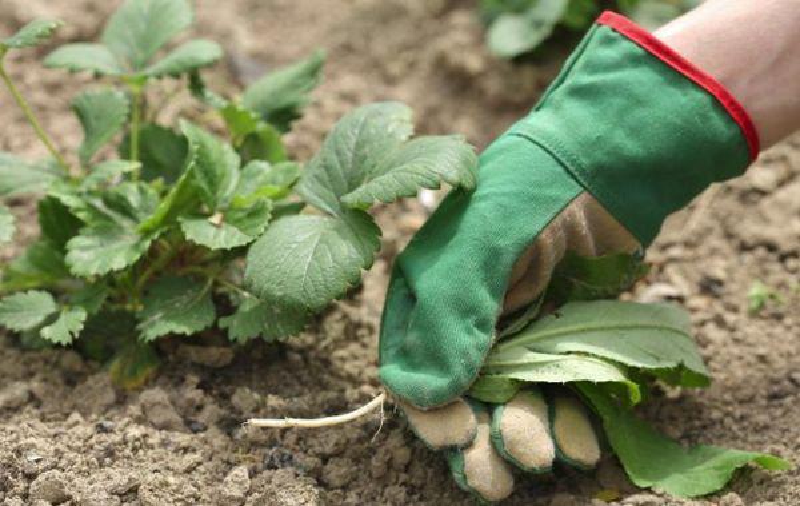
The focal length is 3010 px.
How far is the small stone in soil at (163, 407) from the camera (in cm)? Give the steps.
Endpoints: (145, 389), (171, 430)
True size ~ 2.7 cm
Size in pixels = sqrt((171 - 145)**2 + (430 - 389)**2) = 49 px
Depth = focal length * true size / size in pixels = 3010 * 2.7 / 49 = 165.9 cm
